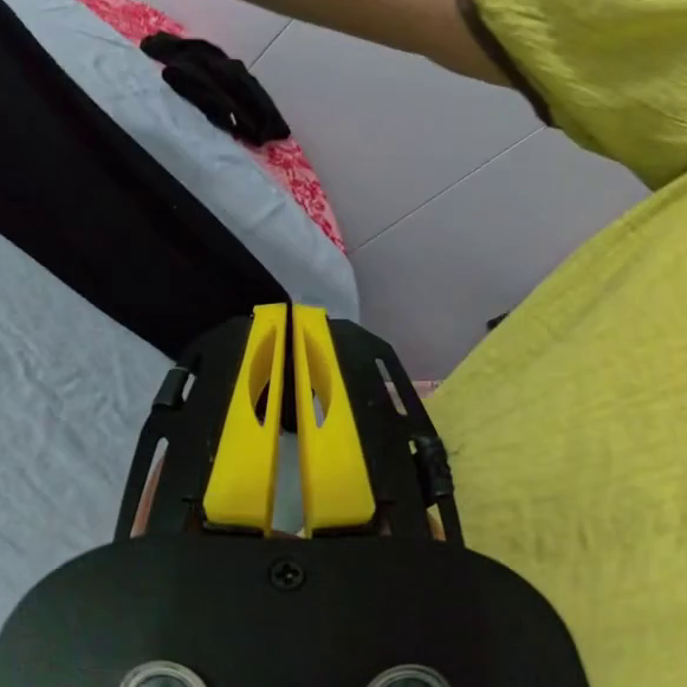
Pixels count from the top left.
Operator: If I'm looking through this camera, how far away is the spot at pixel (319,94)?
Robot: approx. 76.8 cm
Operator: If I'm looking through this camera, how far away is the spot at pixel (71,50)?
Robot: approx. 30.8 cm
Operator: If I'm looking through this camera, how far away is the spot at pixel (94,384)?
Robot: approx. 27.3 cm
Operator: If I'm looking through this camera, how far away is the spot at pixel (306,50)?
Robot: approx. 67.8 cm
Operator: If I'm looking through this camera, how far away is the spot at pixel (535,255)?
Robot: approx. 99.7 cm
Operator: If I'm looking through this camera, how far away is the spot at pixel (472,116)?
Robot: approx. 73.8 cm
